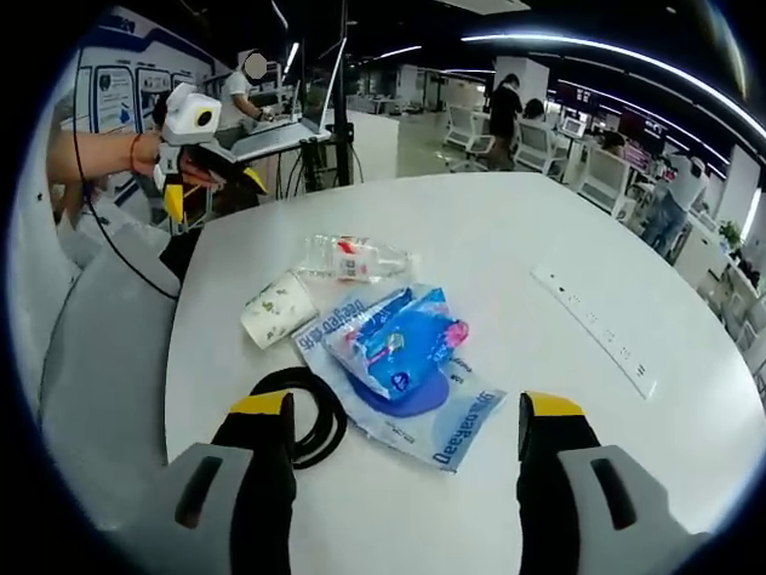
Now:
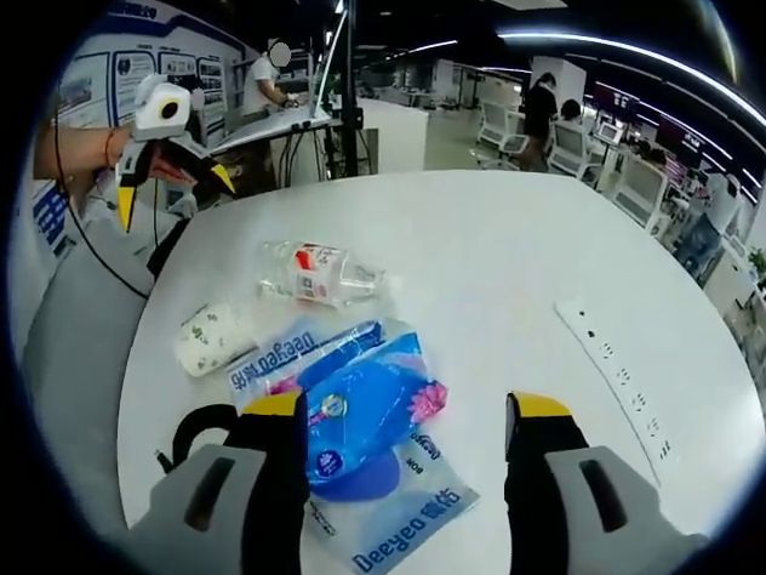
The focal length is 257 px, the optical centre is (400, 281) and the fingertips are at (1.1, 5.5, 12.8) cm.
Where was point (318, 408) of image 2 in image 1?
[384, 345]
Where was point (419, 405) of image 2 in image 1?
[450, 337]
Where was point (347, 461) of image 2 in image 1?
[412, 379]
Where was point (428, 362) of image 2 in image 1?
[451, 307]
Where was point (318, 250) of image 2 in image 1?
[354, 239]
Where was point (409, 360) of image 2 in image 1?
[438, 307]
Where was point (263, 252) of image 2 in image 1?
[304, 245]
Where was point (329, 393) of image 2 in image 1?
[389, 333]
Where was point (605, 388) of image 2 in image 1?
[577, 325]
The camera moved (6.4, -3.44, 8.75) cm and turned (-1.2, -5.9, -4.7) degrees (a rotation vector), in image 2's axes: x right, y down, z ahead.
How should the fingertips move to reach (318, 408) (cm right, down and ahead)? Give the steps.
Same point in image 1: (384, 345)
Lens distortion: too large to triangulate
Estimated depth ≈ 15.8 cm
Right of the camera ≈ -5.8 cm
Down from the camera ≈ 9.0 cm
Offset = (right, down, depth) - fingertips = (-5.8, 9.0, 15.8) - (1.1, 5.5, 12.8) = (-6.9, 3.5, 3.0) cm
If I closed now, would that point be between the fingertips? no
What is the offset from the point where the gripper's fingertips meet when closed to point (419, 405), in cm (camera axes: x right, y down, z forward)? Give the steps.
Same point in image 1: (450, 337)
Lens distortion: too large to triangulate
Estimated depth ≈ 17.8 cm
Right of the camera ≈ 1.5 cm
Down from the camera ≈ 9.5 cm
Offset = (right, down, depth) - fingertips = (1.5, 9.5, 17.8) - (1.1, 5.5, 12.8) = (0.4, 4.0, 5.0) cm
If I closed now, would that point be between the fingertips? no
